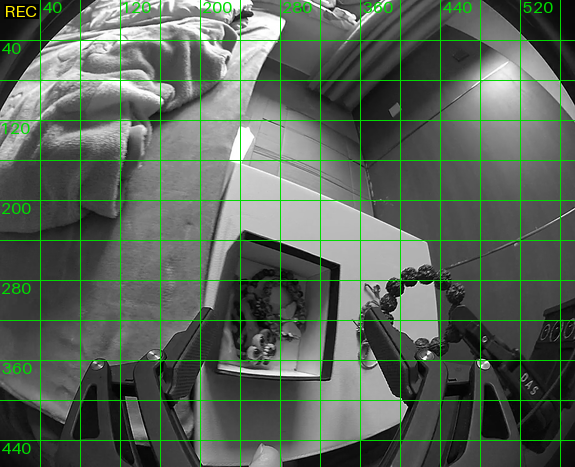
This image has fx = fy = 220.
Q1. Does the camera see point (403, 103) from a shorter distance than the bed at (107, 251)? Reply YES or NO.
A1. NO

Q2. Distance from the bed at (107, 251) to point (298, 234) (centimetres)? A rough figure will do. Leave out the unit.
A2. 22

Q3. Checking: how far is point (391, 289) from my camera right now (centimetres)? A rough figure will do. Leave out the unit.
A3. 19

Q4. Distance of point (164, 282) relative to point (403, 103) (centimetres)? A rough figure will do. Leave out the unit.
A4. 146

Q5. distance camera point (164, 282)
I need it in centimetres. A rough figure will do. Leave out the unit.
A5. 18

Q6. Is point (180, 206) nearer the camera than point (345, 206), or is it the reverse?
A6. point (180, 206)

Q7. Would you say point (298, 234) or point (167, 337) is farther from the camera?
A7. point (298, 234)

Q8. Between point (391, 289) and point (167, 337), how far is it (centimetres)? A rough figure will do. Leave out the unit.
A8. 21

